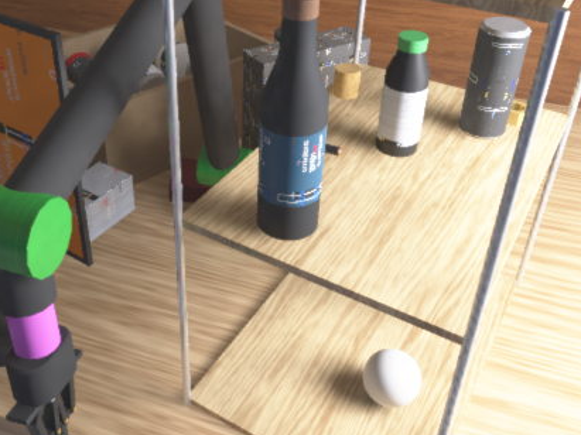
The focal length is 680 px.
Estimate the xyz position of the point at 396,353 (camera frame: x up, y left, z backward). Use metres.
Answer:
(-0.157, -0.122, -0.825)

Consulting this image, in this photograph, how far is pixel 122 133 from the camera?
3.630ft

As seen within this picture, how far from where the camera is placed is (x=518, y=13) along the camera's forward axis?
1.342ft

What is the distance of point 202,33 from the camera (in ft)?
2.620

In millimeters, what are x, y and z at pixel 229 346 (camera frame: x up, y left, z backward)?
(-168, 81, -900)

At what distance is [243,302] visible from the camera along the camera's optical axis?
3.205ft

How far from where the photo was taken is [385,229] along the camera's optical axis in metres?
0.670

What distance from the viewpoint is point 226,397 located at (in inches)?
32.99

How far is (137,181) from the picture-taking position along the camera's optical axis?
118.6 cm

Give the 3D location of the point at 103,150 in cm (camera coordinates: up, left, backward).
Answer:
(11.2, 31.3, -110.5)

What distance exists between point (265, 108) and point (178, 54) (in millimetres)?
770

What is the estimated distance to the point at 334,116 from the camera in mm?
840

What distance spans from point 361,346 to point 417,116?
329 millimetres

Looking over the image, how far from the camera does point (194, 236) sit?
108.4cm
